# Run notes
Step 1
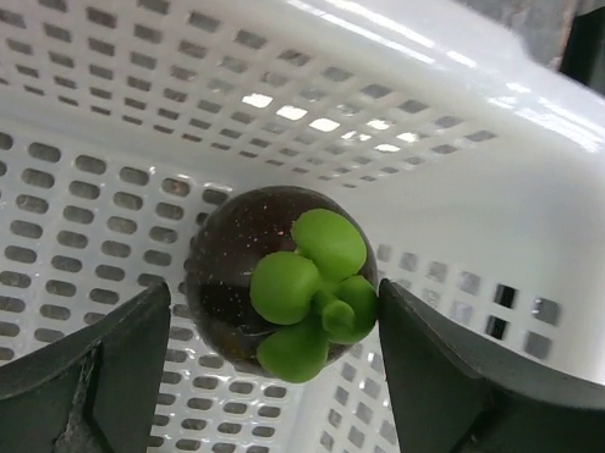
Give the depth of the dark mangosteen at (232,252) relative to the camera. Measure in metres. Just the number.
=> 0.143
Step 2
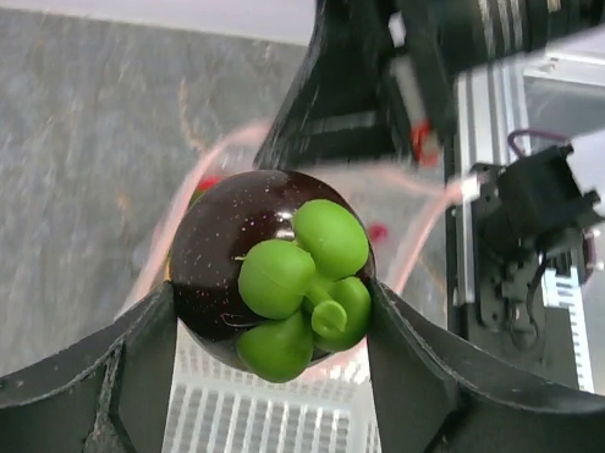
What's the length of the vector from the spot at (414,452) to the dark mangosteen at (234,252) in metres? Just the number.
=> 0.067
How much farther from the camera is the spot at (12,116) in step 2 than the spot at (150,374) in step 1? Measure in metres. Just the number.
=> 0.437
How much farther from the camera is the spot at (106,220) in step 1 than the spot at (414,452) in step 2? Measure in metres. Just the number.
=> 0.082
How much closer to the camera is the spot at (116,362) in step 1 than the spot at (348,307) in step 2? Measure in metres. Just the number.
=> 0.033
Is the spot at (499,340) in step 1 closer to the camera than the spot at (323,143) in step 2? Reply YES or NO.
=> YES.
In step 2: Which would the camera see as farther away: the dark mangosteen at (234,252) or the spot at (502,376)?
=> dark mangosteen at (234,252)
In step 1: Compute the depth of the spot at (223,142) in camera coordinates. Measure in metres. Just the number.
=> 0.156
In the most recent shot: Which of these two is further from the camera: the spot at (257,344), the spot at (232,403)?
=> spot at (232,403)
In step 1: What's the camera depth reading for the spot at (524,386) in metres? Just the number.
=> 0.073
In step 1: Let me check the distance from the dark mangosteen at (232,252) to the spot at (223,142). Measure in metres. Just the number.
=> 0.038
